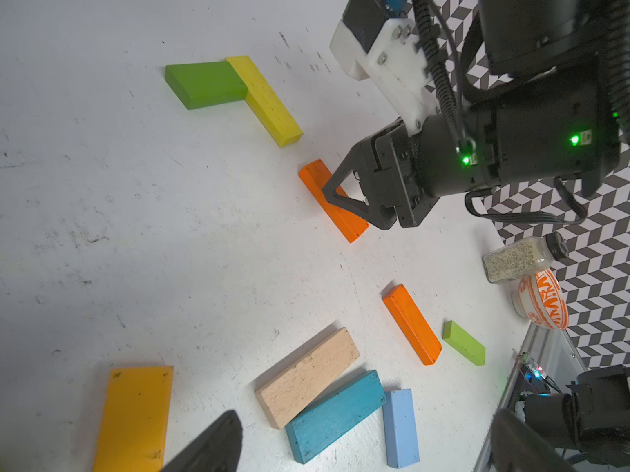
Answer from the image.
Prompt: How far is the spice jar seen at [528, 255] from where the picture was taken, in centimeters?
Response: around 42.1 cm

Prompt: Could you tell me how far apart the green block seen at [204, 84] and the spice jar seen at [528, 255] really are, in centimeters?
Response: around 46.1 cm

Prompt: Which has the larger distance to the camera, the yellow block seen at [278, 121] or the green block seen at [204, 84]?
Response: the yellow block

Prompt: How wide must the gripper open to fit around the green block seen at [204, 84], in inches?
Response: around 1.5 in

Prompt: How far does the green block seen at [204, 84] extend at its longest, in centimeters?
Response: around 6.3 cm

